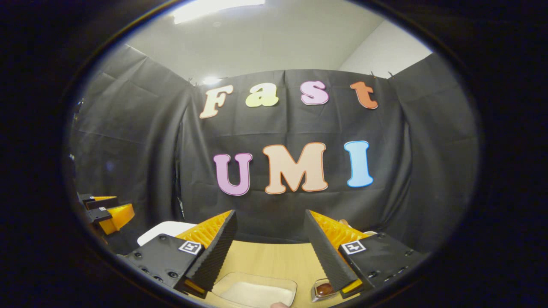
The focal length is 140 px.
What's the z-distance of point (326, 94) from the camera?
88.6 centimeters

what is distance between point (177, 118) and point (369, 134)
134.1 centimeters

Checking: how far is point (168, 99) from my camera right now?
71.3 centimeters

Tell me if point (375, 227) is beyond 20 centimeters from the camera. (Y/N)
Y

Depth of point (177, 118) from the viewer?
76.4 centimeters

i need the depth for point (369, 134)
75.0 centimeters

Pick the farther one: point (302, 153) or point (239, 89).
point (239, 89)

